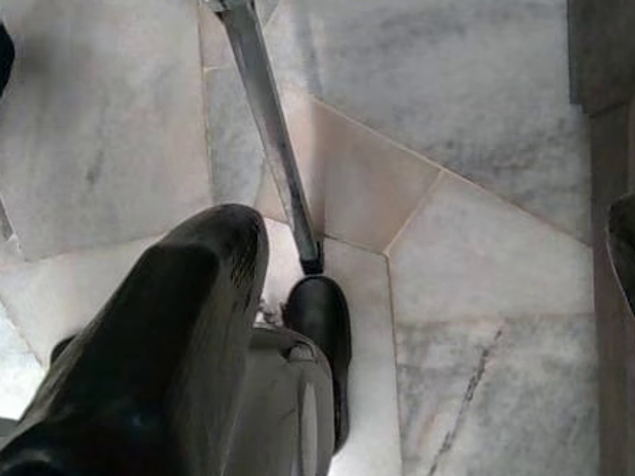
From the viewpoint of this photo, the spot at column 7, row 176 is 0.662 m away.
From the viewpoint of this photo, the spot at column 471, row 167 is 0.608 m away.
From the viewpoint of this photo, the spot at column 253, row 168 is 0.630 m away.
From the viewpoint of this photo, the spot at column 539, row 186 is 0.602 m away.
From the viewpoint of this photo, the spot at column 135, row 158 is 0.646 m away.
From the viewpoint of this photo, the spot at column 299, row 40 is 0.619 m away.
